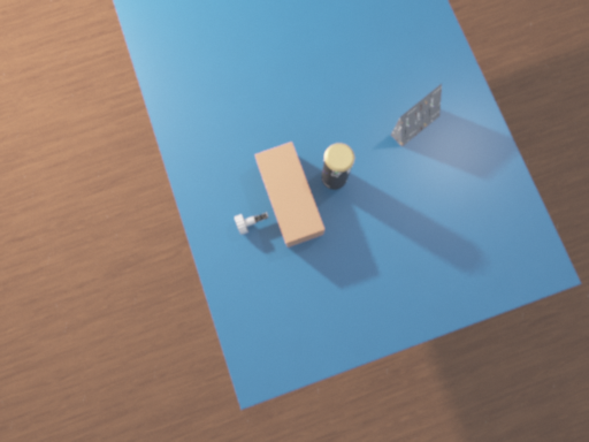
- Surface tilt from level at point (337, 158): 0°
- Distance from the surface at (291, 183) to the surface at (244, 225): 4.8 inches
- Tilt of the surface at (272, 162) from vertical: 90°
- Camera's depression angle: 79°
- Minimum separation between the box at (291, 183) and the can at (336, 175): 1.4 inches
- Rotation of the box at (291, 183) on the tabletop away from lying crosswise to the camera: 70°
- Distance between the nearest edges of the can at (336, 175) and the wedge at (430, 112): 4.9 inches
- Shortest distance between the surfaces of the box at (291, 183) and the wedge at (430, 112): 8.1 inches
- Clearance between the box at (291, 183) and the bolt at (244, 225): 0.6 inches
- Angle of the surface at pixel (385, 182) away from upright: 90°
